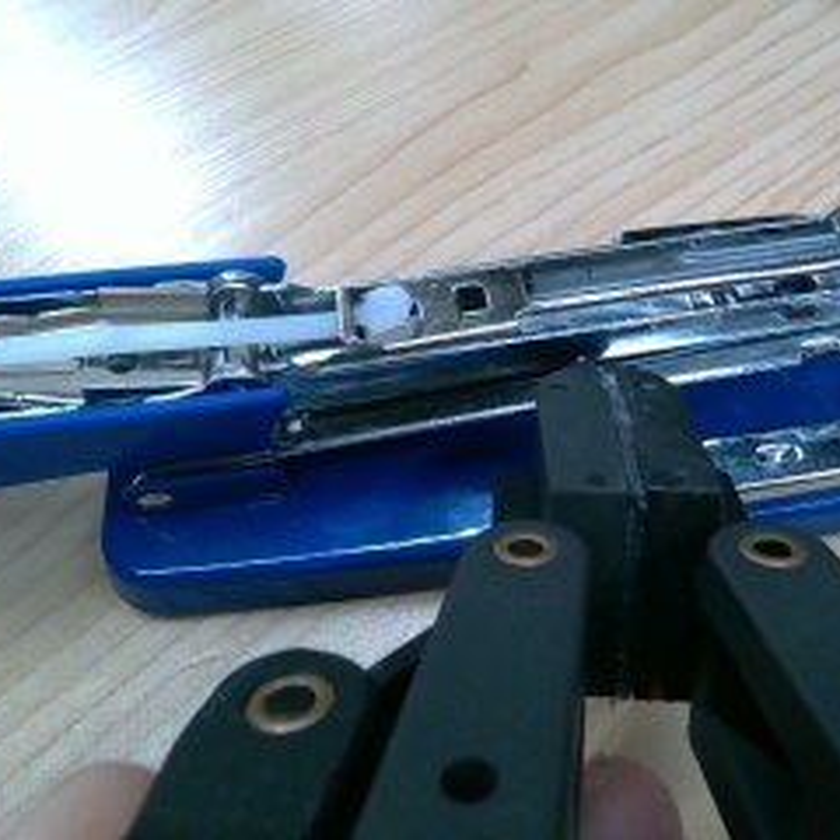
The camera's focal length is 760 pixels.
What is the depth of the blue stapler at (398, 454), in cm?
10.9
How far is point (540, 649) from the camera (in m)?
0.058
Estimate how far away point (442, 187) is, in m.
0.165
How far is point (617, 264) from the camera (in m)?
0.102
